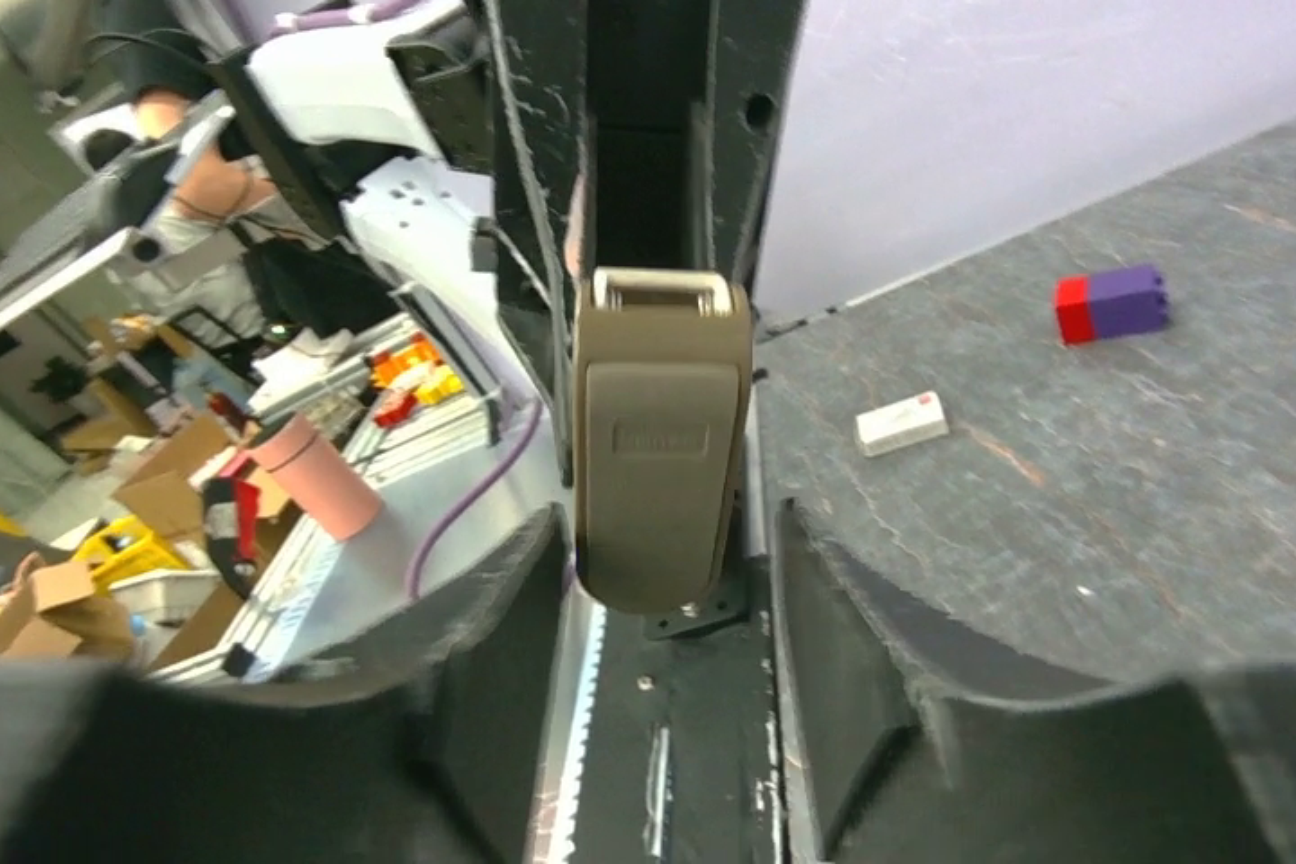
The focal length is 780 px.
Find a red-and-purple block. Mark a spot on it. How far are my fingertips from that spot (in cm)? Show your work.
Where the fingertips would meet: pixel (671, 522), depth ≈ 15.0 cm
Red-and-purple block: pixel (1109, 303), depth ≈ 48.4 cm
Ahead = object depth - fingertip depth = 48.4 - 15.0 = 33.4 cm
Right of the fingertips ≈ 27.0 cm
Down from the fingertips ≈ -9.9 cm
Total distance = √(ahead² + right² + down²) = √(33.4² + 27.0² + (-9.9)²) = 44.1 cm
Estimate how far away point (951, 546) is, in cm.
43.3
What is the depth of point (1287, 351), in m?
0.424
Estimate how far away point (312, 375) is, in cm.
124.7
